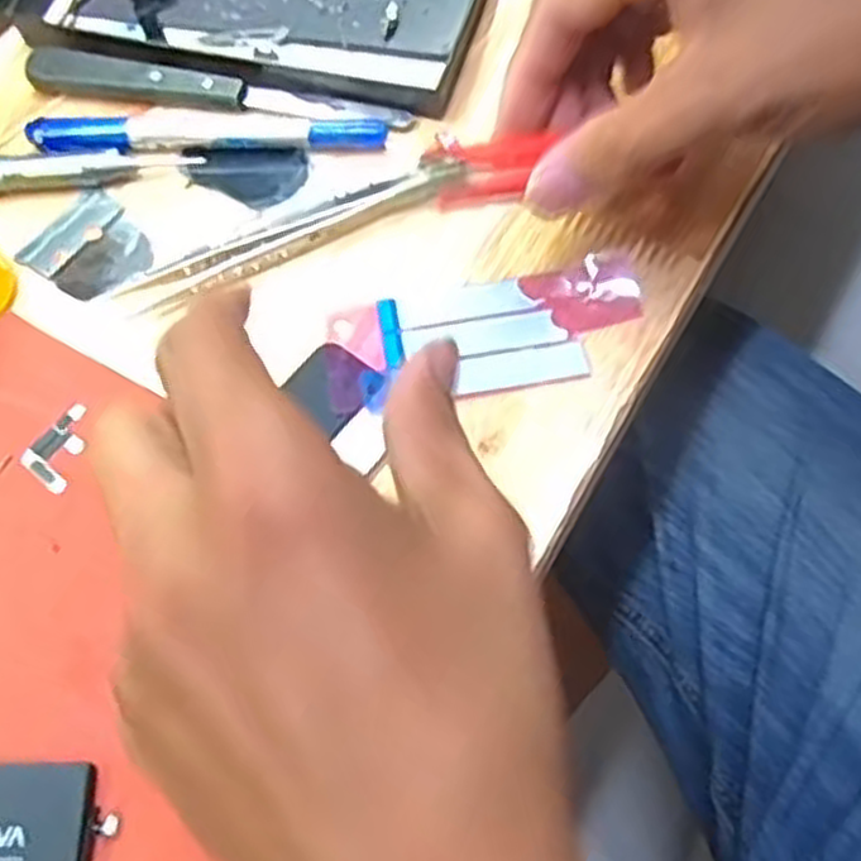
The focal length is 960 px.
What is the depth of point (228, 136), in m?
0.342
